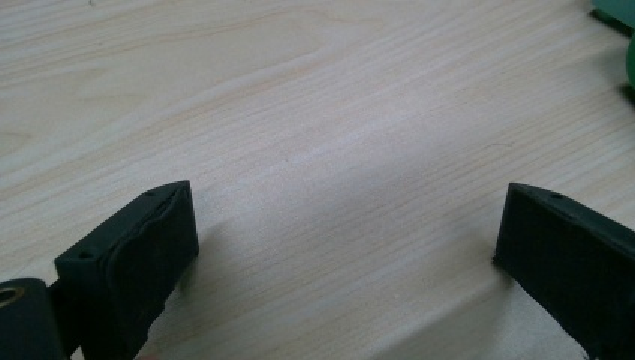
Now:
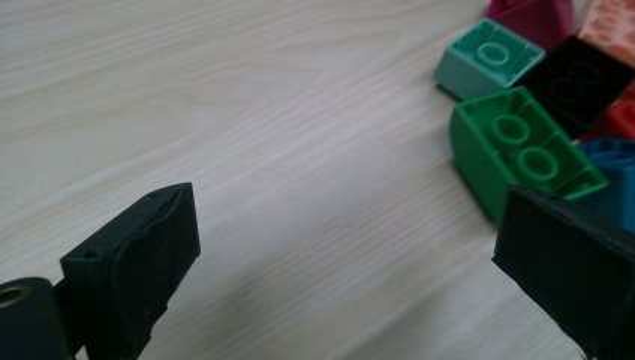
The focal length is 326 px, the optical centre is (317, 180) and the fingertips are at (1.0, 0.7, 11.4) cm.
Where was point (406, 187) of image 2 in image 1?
[569, 111]
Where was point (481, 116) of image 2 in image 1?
out of view
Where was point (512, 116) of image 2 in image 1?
out of view
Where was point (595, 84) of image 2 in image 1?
out of view
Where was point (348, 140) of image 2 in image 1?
[496, 62]
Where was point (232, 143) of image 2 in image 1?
[372, 58]
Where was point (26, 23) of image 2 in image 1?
out of view
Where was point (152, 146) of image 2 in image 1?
[288, 56]
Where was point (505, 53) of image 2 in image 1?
out of view
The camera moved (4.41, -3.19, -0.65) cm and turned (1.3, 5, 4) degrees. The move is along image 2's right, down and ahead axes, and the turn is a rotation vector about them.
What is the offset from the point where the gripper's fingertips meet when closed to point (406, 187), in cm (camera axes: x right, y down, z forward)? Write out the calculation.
Match in image 1: (569, 111)
Lens distortion: small
Without the rotation = (569, 111) rotated by (-1.3, -5, -4) degrees = (521, 107)
Parallax in x = 521 - 406 = 115 px
Pixels from centre = 521 - 317 = 204 px
Depth = (focal length · move right - pixels from centre · move ahead) / parallax = (326 · 4.41 - 204 · (-0.65)) / 115 = (1437.66 - (-132.6)) / 115 = 1570.26 / 115 = 13.7 cm
Right of the camera = (x - centre x) · depth / focal length = (406 - 317) · 13.7 / 326 = 3.7 cm
Down from the camera = (y - centre y) · depth / focal length = (187 - 180) · 13.7 / 326 = 0.3 cm
From the fingertips = (right, down, depth) - fingertips = (3.7, 0.3, 13.7) - (1.0, 0.7, 11.4) = (2.7, -0.4, 2.3) cm
Would closing now pinch that exact spot? no
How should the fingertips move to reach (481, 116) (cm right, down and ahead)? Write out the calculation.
Match in image 1: out of view, so can't triangulate
Estimated depth ≈ 12.8 cm
Right of the camera = (x - centre x) · depth / focal length = (481 - 317) · 12.8 / 326 = 6.4 cm
Down from the camera = (y - centre y) · depth / focal length = (116 - 180) · 12.8 / 326 = -2.5 cm
From the fingertips = (right, down, depth) - fingertips = (6.4, -2.5, 12.8) - (1.0, 0.7, 11.4) = (5.4, -3.2, 1.4) cm
Would closing now pinch that exact spot? no
